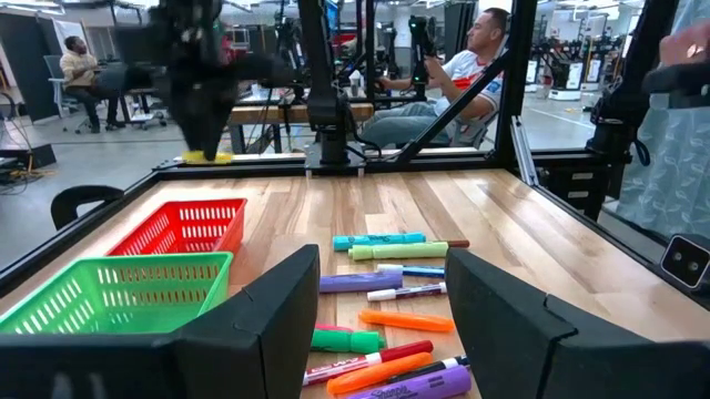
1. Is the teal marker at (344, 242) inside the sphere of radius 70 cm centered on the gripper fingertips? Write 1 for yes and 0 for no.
1
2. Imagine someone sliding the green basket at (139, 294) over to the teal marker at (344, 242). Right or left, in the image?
Right.
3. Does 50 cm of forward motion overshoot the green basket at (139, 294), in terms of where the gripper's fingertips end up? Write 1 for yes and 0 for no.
1
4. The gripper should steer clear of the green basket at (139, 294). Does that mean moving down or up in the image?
Up.
